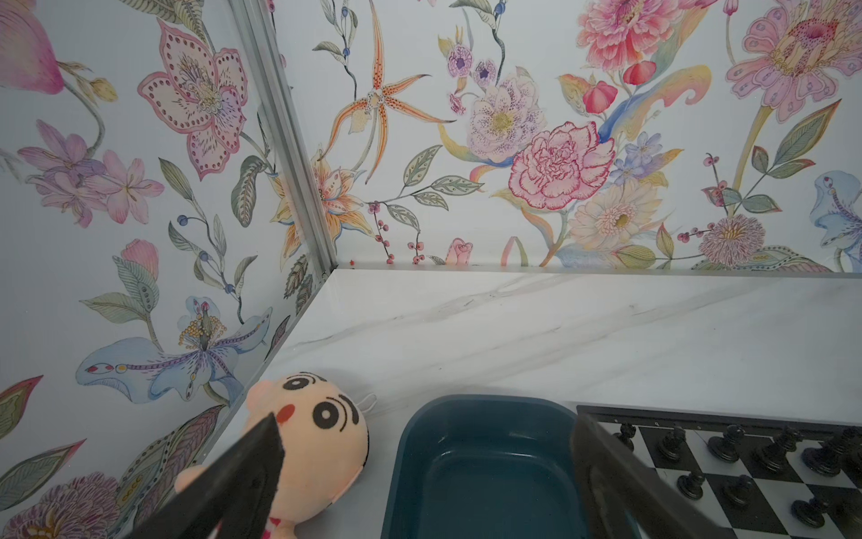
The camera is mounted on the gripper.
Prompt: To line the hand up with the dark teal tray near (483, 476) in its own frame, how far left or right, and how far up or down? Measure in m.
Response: right 0.054, down 0.203

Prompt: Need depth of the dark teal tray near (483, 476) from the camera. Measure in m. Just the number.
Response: 0.280

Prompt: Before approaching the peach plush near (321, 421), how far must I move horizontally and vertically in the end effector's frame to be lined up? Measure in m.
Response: left 0.085, down 0.136

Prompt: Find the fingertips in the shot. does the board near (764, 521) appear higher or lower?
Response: lower

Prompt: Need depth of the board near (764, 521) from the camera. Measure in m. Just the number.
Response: 0.225

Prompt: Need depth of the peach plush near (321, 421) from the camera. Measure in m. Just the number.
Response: 0.252

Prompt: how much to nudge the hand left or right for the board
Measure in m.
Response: right 0.253

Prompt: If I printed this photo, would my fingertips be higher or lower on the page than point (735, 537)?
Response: higher

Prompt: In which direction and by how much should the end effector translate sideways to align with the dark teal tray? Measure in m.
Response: right 0.054

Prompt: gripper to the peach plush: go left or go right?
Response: left

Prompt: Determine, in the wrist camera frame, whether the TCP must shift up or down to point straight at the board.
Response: down

